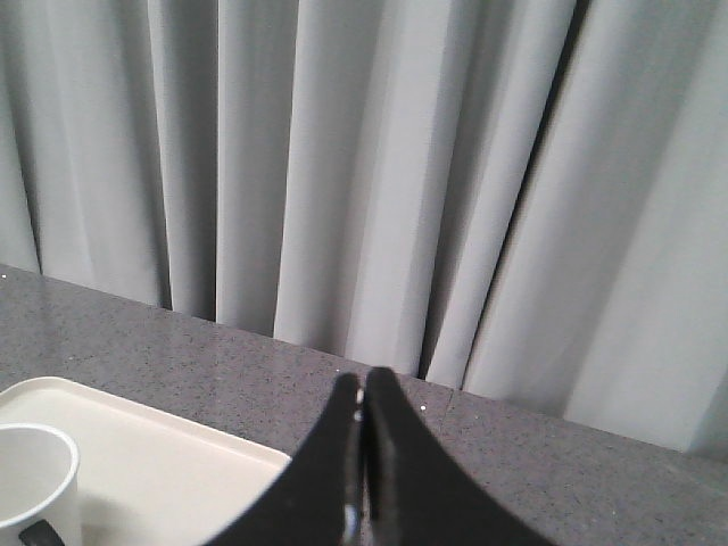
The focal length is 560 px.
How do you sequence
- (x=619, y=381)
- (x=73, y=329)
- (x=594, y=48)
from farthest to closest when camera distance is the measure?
(x=73, y=329) > (x=619, y=381) > (x=594, y=48)

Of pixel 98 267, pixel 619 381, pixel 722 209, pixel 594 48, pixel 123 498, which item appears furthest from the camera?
pixel 98 267

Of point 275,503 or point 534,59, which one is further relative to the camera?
point 534,59

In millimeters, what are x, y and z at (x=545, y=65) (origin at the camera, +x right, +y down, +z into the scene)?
(164, -173, 501)

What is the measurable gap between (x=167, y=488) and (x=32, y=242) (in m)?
0.480

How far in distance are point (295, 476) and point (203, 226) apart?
0.667 metres

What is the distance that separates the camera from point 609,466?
0.552 metres

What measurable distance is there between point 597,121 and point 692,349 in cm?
24.9

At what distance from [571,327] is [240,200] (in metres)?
0.403

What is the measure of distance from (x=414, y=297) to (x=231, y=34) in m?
0.339

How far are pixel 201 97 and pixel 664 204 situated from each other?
1.662 ft

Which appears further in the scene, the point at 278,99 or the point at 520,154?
the point at 278,99

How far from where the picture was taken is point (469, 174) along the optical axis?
0.595 metres

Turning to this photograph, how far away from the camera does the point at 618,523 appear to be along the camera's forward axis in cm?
48.5

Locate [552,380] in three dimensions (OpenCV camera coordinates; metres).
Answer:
(0.218, 0.137, 0.642)

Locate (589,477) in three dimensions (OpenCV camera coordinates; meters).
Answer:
(0.217, 0.206, 0.535)

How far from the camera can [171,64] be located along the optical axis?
24.18 inches

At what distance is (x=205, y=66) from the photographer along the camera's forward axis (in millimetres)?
638

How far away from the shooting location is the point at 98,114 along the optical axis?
651 mm

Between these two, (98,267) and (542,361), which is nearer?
(542,361)

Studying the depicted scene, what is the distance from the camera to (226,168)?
644 millimetres

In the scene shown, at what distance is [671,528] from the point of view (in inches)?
19.14

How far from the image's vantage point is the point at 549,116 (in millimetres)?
530
